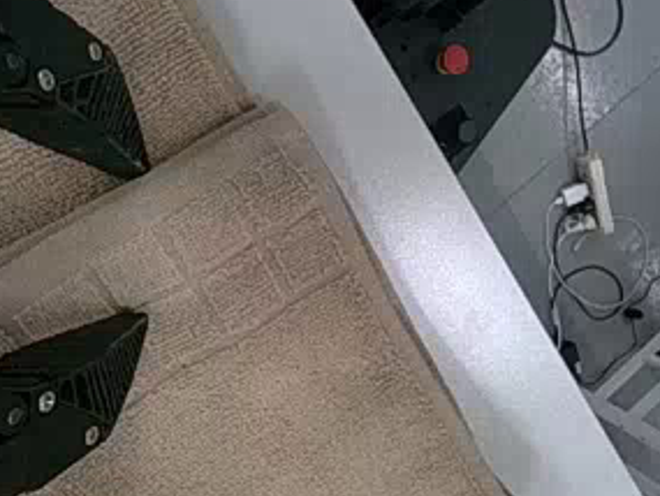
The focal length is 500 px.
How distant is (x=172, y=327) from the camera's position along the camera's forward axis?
192mm

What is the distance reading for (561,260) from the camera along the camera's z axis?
1.31m

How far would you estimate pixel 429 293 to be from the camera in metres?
0.24

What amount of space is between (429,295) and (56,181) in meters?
0.17

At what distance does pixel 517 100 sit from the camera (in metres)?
1.20

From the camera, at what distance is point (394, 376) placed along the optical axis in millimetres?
225

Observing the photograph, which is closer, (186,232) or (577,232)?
(186,232)

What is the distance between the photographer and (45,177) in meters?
0.18

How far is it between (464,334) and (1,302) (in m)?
0.20

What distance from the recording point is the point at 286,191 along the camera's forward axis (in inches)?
7.68

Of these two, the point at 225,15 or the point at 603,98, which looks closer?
the point at 225,15

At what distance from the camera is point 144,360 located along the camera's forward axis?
0.628ft

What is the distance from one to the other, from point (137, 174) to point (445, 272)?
0.15 meters

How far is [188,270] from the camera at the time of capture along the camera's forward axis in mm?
189

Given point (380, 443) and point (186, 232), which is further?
point (380, 443)

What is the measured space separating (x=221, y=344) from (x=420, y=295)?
0.320 ft

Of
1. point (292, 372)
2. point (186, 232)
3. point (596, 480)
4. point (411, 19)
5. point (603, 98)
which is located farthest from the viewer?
point (603, 98)

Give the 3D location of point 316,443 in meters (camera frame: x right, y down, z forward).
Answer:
(-0.006, 0.086, 0.221)

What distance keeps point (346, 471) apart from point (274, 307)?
0.281 ft

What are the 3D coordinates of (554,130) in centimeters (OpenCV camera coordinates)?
(55.7, -29.1, 124.3)

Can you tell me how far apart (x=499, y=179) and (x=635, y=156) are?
1.422 feet

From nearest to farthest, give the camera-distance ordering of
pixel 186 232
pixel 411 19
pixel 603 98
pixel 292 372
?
pixel 186 232 < pixel 292 372 < pixel 411 19 < pixel 603 98

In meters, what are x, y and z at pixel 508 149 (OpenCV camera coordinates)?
(0.429, -0.237, 1.208)
